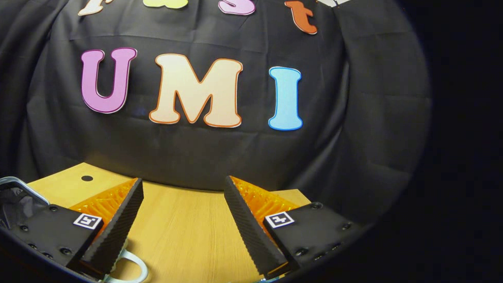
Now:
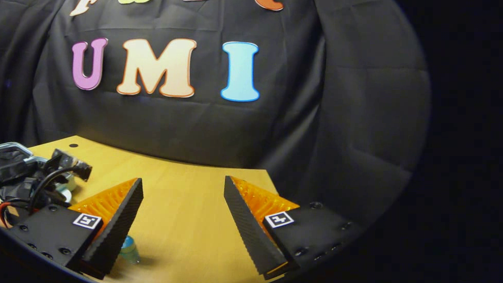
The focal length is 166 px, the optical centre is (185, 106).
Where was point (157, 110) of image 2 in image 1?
[199, 142]
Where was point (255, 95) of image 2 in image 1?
[299, 123]
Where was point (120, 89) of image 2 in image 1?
[153, 116]
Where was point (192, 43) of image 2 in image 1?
[238, 65]
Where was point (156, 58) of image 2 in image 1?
[199, 80]
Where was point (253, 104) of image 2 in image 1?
[296, 132]
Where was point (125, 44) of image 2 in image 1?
[158, 59]
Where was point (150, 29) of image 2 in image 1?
[187, 42]
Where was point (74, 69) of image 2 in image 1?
[84, 85]
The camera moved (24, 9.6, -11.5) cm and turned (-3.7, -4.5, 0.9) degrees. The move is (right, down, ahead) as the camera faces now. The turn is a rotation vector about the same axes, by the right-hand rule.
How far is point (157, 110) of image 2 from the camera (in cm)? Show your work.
Match in image 1: (199, 142)
Lens distortion: too large to triangulate
Depth by eye: about 77.1 cm
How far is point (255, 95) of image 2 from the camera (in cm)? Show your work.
Match in image 1: (299, 123)
Lens distortion: too large to triangulate
Depth by eye: about 70.1 cm
